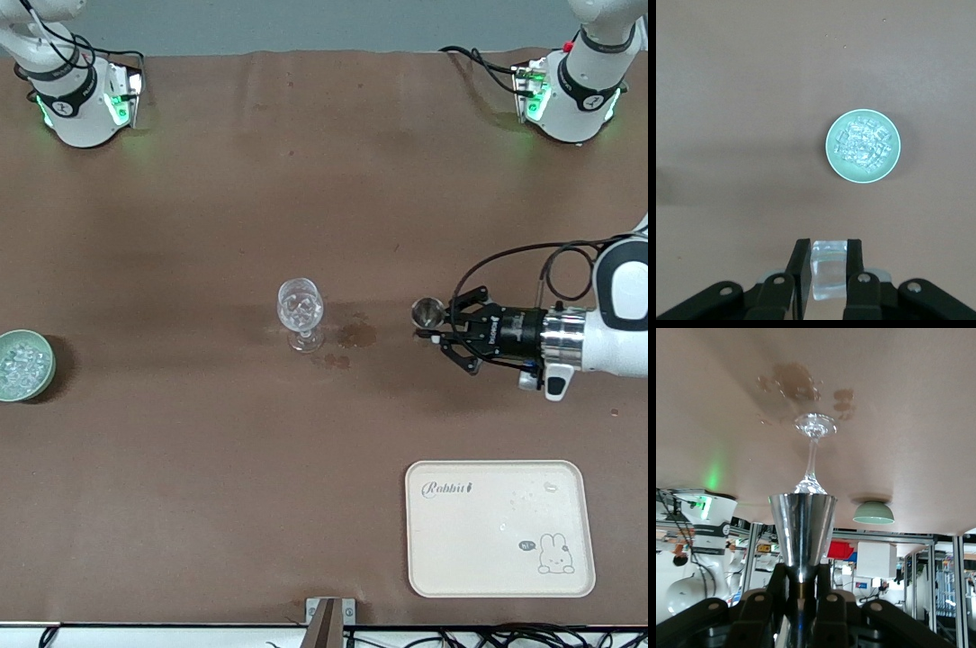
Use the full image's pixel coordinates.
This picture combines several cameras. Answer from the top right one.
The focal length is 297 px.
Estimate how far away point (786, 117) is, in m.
0.582
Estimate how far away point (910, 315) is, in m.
0.104
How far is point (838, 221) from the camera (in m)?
0.607
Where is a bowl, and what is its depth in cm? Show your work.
Pixel: (864, 147)
Edges: (825, 146), (900, 146)
Apparent size = 900 - 825 = 75 px
True size ≈ 13.8 cm
Depth = focal length * true size / apparent size = 297 * 13.8 / 75 = 54.6 cm
